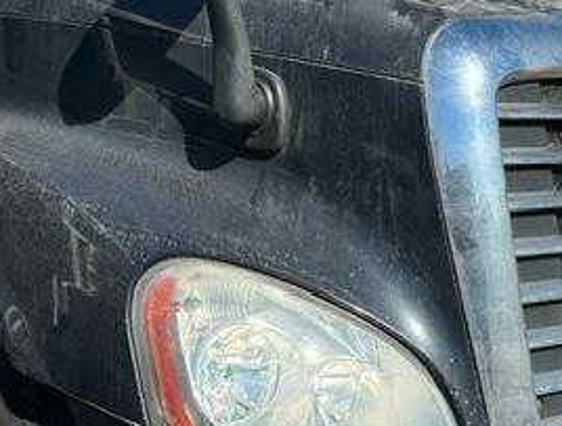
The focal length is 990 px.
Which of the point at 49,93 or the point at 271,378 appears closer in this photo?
the point at 271,378

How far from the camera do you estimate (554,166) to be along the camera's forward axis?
1.91 m

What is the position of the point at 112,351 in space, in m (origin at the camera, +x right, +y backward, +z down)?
(-0.33, -1.92, 0.27)

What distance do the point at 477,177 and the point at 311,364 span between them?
1.47 feet

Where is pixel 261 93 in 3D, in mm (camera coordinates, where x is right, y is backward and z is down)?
(-39, -1964, -237)

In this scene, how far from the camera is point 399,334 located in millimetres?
1791

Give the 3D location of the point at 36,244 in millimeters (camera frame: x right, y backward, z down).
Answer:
(-537, -2188, 69)

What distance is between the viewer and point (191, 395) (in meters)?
1.78

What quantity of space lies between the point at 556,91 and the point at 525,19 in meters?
0.15

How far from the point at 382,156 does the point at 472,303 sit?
1.05 feet

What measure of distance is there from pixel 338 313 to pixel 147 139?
66cm

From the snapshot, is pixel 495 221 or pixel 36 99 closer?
pixel 495 221

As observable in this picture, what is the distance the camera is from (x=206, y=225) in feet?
6.40

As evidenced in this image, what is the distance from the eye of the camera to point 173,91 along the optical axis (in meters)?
2.18

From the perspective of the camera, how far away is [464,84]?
5.89 ft

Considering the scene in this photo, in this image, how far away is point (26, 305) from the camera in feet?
7.20

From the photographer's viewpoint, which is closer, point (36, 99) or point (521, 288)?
point (521, 288)

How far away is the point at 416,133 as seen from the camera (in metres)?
1.80

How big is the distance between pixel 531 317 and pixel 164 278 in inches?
27.3

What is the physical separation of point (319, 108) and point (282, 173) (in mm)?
150

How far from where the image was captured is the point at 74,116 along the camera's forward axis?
7.87 feet
